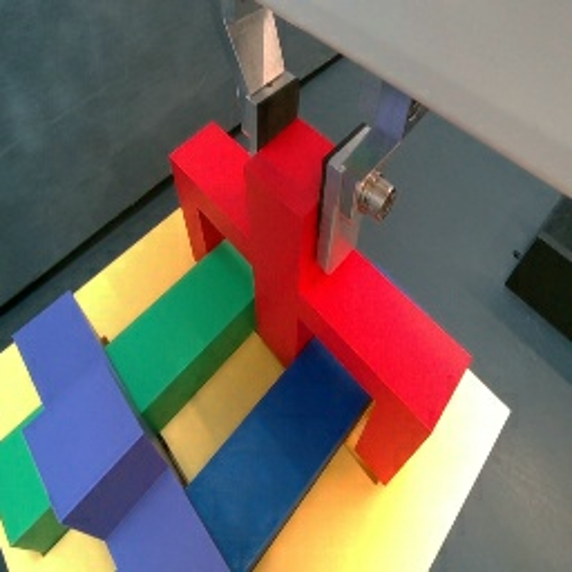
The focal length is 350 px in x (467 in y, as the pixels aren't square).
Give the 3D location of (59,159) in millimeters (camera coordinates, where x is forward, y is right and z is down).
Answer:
(295, -187, -82)

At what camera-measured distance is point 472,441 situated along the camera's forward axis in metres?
0.190

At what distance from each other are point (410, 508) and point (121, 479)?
0.138m

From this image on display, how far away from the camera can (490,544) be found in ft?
0.710

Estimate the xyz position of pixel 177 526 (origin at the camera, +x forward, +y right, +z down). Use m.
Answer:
(0.135, -0.040, 0.069)

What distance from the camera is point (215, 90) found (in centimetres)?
36.2

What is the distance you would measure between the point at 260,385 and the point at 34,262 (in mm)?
221

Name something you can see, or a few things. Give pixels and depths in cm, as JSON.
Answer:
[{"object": "blue block", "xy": [280, 459], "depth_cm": 16.1}, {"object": "green block", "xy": [184, 336], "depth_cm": 18.7}]

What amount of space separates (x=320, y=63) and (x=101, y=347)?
0.369m

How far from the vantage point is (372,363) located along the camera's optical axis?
13.0 centimetres

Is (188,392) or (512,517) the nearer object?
(188,392)

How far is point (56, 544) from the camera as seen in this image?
17.1cm

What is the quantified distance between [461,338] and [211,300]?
0.663 ft

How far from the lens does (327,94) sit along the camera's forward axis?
413 mm

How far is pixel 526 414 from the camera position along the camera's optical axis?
0.251 m

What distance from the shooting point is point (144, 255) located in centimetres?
24.4

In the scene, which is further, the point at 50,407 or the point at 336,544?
the point at 336,544

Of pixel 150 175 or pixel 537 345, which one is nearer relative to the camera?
pixel 537 345
